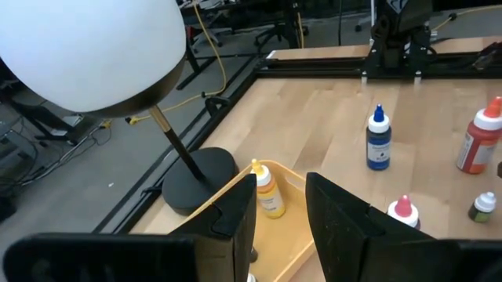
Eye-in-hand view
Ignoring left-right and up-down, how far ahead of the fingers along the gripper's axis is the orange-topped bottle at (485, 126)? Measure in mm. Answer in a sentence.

In the gripper's forward direction, the gap from the tips to the orange-topped bottle at (485, 126) measures 205 mm.

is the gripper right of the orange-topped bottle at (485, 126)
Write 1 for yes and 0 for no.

0

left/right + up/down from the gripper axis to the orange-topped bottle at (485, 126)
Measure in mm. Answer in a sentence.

Aligning the claw with the orange-topped bottle at (485, 126) in the tool frame takes 277 mm right and 31 mm down.

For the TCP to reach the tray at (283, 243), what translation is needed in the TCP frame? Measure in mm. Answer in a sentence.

My fingers reach the tray once I move 33 mm right, 205 mm down and 199 mm forward.

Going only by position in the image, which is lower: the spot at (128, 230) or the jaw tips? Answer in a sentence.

In the image, the spot at (128, 230) appears lower than the jaw tips.

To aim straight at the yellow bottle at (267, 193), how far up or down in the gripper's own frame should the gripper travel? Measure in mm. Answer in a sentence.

Seen from the wrist camera, the yellow bottle at (267, 193) sits off the gripper axis vertically, at 132 mm down.

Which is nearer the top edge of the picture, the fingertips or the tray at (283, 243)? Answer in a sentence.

The fingertips are nearer the top of the picture than the tray at (283, 243).

